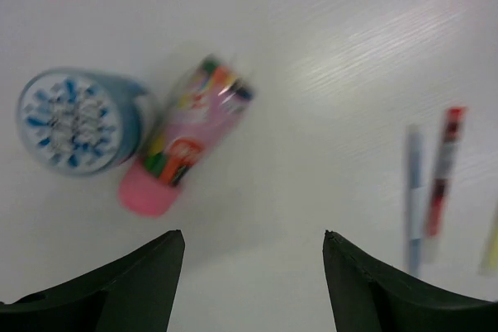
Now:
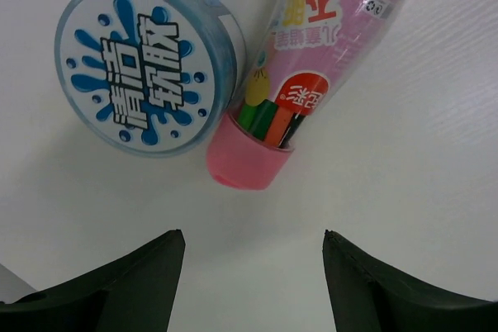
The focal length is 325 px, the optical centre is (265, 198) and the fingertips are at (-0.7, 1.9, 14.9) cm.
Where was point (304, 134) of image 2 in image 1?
[194, 175]
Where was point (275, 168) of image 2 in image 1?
[169, 200]
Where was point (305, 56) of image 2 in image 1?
[187, 128]
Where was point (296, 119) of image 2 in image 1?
[185, 166]
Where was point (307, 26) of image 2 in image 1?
[189, 110]
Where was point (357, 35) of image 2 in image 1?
[219, 120]
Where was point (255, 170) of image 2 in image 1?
[155, 201]
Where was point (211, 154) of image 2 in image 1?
[123, 187]
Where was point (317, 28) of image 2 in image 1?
[194, 113]
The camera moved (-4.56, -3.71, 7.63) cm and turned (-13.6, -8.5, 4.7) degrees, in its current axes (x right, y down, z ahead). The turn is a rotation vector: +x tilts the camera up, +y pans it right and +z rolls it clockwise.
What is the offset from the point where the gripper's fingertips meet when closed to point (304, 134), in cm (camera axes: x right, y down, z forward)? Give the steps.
In image 1: (194, 175)
Lens distortion: small
Corrected for the turn = (194, 175) rotated by (13.6, 8.5, -4.7) degrees = (237, 100)
Parallax in x = 237 − 304 = -67 px
Pixels from centre = 237 − 265 = -28 px
Depth = (focal length × move right − pixels from centre × move ahead) ÷ parallax = (325 × (-4.56) − (-28) × 7.63) ÷ (-67) = (-1482 − (-213.64)) ÷ (-67) = -1268.36 ÷ (-67) = 18.9 cm
Right of the camera = (x − centre x) × depth ÷ focal length = (304 − 265) × 18.9 ÷ 325 = 2.3 cm
Down from the camera = (y − centre y) × depth ÷ focal length = (134 − 198) × 18.9 ÷ 325 = -3.7 cm
Offset = (right, down, depth) − fingertips = (2.3, -3.7, 18.9) − (-0.7, 1.9, 14.9) = (3.0, -5.6, 4.0) cm
Would closing now pinch that exact spot? no
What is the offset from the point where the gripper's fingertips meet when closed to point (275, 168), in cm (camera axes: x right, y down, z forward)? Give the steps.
In image 1: (169, 200)
Lens distortion: small
Corrected for the turn = (169, 200) rotated by (13.6, 8.5, -4.7) degrees = (215, 129)
Parallax in x = 215 − 275 = -60 px
Pixels from centre = 215 − 265 = -50 px
Depth = (focal length × move right − pixels from centre × move ahead) ÷ parallax = (325 × (-4.56) − (-50) × 7.63) ÷ (-60) = (-1482 − (-381.5)) ÷ (-60) = -1100.5 ÷ (-60) = 18.3 cm
Right of the camera = (x − centre x) × depth ÷ focal length = (275 − 265) × 18.3 ÷ 325 = 0.6 cm
Down from the camera = (y − centre y) × depth ÷ focal length = (168 − 198) × 18.3 ÷ 325 = -1.7 cm
Offset = (right, down, depth) − fingertips = (0.6, -1.7, 18.3) − (-0.7, 1.9, 14.9) = (1.3, -3.6, 3.4) cm
Would closing now pinch that exact spot? no
